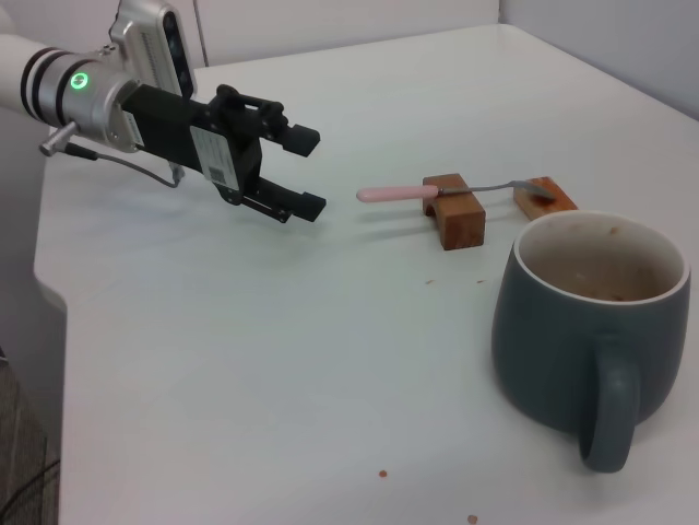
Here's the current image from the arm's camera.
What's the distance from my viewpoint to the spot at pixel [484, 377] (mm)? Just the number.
374
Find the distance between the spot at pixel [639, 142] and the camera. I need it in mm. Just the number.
606
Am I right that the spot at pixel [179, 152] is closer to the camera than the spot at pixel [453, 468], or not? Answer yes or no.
no
